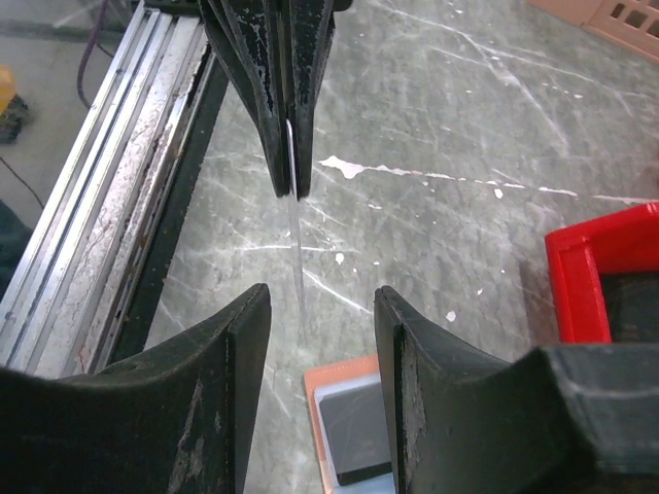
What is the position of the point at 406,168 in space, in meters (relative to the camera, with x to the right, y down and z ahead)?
(0.059, -0.065, 0.345)

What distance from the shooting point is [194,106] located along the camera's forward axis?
1.276 feet

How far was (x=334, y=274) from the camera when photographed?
1.035ft

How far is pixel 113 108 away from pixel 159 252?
152 mm

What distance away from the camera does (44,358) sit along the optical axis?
302 mm

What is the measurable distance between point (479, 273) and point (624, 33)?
27.4cm

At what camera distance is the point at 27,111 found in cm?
127.8

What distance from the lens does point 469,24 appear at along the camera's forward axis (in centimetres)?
39.9

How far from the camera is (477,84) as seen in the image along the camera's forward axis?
0.373m

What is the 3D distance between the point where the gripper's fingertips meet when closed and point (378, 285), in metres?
0.166

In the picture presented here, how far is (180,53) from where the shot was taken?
0.400 metres

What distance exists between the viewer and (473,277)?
12.21 inches

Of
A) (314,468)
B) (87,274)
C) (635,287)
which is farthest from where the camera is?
(87,274)

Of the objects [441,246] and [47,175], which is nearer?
[441,246]

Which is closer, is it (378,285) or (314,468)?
(314,468)

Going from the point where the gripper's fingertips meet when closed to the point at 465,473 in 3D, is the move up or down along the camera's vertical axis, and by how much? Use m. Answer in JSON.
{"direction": "down", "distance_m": 0.018}

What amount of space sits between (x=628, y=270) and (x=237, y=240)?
0.299 m

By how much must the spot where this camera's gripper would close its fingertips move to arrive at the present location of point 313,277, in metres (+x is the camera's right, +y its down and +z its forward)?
(-0.015, 0.009, 0.166)

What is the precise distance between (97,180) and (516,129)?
371 mm

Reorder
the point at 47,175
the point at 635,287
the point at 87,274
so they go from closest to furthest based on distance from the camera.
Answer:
the point at 635,287, the point at 87,274, the point at 47,175

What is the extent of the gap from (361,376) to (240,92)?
20.3 cm

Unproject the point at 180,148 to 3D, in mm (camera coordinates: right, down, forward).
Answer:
(-145, -88, 373)

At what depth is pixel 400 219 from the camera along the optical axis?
1.079ft

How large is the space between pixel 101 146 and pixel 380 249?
0.268 m

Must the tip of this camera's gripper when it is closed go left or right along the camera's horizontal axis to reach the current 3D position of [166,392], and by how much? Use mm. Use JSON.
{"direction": "left", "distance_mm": 23}

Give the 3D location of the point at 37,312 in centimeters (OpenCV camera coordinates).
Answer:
(-23.5, 5.4, 31.4)

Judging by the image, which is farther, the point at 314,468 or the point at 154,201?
the point at 154,201
